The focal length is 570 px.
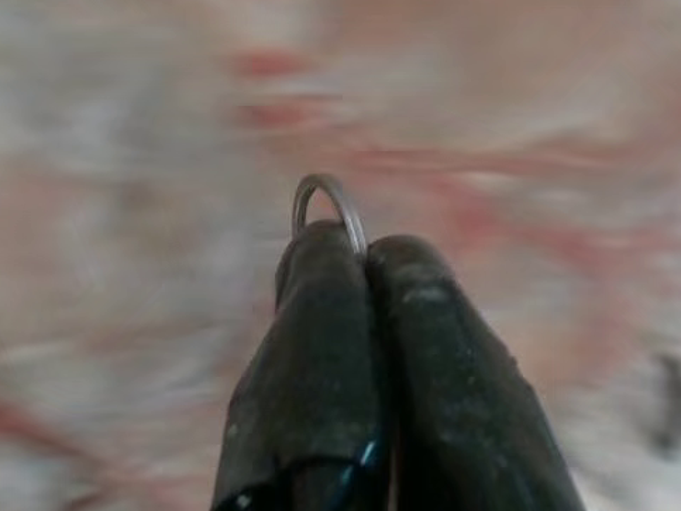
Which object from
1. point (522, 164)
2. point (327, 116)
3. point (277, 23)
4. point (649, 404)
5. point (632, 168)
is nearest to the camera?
point (277, 23)

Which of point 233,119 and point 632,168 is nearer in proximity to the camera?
point 233,119

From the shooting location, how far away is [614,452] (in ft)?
2.600

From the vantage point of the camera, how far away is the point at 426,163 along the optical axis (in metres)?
0.214

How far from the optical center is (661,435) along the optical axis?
796 mm

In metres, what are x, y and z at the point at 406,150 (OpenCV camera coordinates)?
(0.024, -0.038, 0.205)

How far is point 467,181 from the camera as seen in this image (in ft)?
0.756

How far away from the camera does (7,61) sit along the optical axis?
5.50 inches

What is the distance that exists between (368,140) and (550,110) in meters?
0.077

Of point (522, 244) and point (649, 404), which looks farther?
point (649, 404)

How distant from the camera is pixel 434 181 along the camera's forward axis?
223 mm

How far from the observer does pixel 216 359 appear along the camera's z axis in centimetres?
25.7

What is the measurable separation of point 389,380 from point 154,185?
139 millimetres

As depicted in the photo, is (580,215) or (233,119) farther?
(580,215)

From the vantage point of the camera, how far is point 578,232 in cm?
29.3

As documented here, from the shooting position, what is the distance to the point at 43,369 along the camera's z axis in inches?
8.69

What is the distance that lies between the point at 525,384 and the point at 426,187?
0.551 feet

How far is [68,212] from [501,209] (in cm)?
17.5

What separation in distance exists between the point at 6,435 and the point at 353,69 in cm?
21.3

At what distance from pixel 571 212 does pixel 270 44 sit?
7.14 inches

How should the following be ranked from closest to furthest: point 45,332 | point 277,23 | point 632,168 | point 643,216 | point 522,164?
point 277,23
point 45,332
point 522,164
point 632,168
point 643,216

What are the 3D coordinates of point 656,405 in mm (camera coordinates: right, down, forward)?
(457, 218, 814)

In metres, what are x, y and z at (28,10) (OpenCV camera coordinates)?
(-0.074, -0.058, 0.134)
